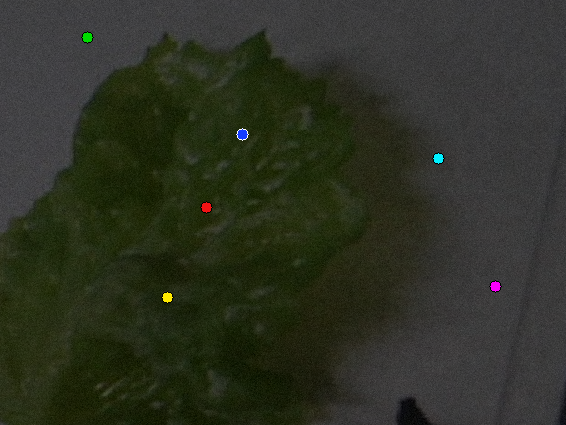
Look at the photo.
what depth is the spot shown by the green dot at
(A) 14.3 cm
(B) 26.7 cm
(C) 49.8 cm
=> B
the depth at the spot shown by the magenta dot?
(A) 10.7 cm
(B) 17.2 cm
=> B
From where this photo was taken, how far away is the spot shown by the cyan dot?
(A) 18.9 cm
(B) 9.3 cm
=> A
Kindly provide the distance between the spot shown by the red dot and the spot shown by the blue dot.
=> 1.7 cm
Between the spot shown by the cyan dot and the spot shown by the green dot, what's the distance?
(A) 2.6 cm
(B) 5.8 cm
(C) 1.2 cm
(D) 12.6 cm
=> D
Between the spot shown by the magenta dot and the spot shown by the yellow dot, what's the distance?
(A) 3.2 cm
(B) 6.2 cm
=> B
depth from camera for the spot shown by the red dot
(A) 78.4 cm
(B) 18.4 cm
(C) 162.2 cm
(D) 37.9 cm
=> B
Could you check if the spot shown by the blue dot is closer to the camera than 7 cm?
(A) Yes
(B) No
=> B
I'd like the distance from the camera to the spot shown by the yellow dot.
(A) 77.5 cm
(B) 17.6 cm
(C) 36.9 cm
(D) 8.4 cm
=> B
